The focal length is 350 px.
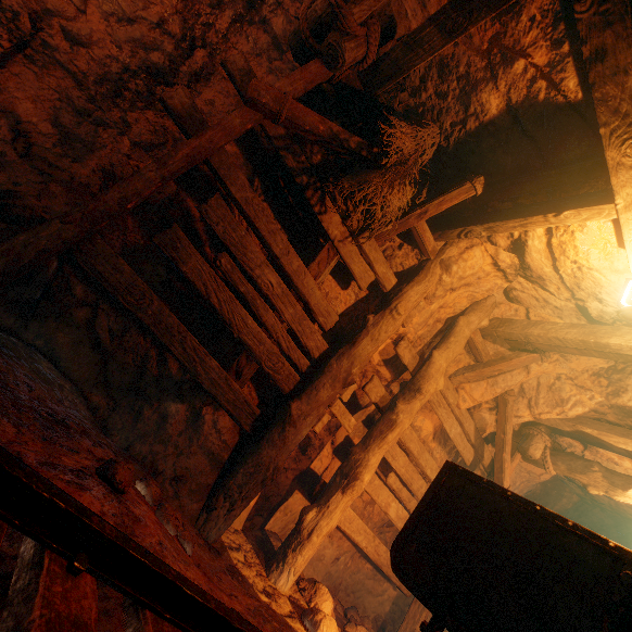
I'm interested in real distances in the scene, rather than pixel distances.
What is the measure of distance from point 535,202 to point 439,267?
124 cm

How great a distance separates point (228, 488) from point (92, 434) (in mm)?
1283

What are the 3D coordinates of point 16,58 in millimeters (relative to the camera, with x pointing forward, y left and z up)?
(2686, 2318, 1998)

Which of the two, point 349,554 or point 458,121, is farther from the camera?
point 349,554

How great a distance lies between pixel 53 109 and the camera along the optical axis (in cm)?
284

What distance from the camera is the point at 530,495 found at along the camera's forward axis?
23.7ft

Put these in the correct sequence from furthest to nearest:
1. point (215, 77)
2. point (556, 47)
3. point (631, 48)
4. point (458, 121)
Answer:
point (458, 121) > point (215, 77) > point (556, 47) > point (631, 48)

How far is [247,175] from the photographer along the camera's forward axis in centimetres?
368

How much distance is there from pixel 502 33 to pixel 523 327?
3.33 meters

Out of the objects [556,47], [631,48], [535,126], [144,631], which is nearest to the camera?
[144,631]

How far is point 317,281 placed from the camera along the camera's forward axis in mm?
3910

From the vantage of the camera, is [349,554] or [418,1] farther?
[349,554]

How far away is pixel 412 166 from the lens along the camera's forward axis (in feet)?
12.0

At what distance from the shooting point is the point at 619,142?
258cm

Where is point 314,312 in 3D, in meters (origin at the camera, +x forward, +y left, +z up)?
(3.81, 0.02, 0.04)

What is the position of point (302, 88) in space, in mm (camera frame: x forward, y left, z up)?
(3329, 131, 2188)

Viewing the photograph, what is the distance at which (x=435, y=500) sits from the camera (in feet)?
7.35

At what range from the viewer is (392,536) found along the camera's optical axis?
5820 millimetres

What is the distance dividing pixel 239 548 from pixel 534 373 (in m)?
4.58

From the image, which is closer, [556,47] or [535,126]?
[556,47]

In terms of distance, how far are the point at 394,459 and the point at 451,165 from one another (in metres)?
3.83

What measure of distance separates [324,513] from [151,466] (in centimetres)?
191

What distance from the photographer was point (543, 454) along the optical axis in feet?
18.6
